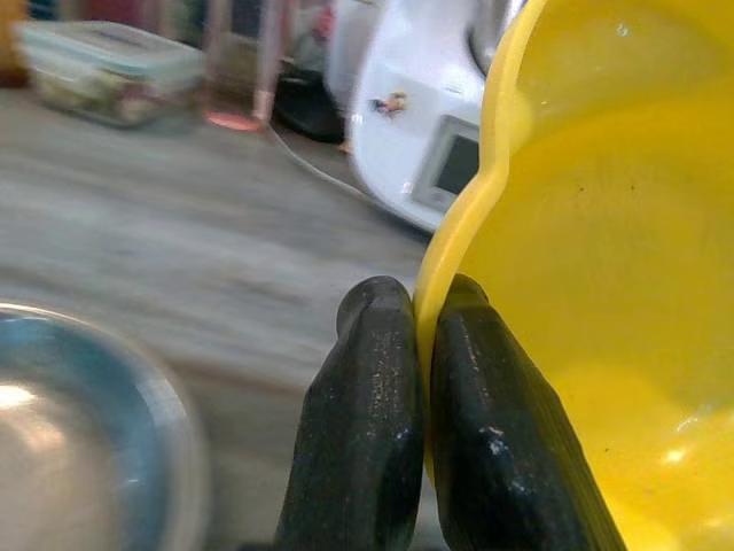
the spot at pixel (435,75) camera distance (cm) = 39.5
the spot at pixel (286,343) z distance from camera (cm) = 23.9
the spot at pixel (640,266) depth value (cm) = 13.5
